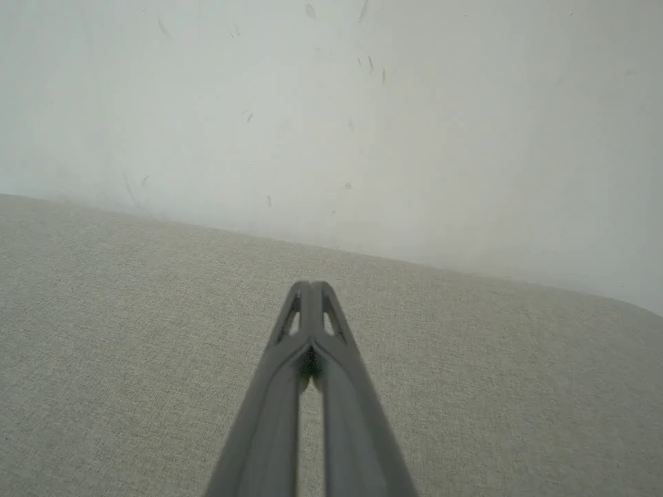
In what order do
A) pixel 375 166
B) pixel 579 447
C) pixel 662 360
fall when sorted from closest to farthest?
pixel 579 447 < pixel 662 360 < pixel 375 166

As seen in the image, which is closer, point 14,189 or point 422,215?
point 422,215

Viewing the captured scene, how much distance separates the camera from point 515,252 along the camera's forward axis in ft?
1.68

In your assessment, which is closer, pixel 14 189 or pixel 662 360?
pixel 662 360

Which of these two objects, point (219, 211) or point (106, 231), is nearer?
point (106, 231)

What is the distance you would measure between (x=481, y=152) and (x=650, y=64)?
0.18 metres

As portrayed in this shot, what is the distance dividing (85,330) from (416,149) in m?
0.42

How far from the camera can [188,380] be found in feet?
0.79

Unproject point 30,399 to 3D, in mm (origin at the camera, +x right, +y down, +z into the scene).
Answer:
(-204, 103, 214)

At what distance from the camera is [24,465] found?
0.18 meters

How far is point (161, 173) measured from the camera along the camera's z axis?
1.844ft

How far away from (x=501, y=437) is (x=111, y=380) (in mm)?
274

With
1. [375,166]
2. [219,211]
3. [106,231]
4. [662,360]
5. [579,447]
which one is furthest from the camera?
[219,211]

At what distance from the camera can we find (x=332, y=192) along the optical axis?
1.694 feet

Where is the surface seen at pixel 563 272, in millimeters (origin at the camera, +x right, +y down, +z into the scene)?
(338, 35, 516)

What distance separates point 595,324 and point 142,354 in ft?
1.38

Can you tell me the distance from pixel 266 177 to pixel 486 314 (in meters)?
0.36

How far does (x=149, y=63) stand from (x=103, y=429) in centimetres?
47.2

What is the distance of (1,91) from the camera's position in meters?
0.53

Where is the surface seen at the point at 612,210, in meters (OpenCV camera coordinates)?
(0.363, -0.050, 0.454)

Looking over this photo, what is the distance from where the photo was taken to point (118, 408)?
0.22 metres

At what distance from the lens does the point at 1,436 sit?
19.3cm

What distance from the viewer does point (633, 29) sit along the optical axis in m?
0.35
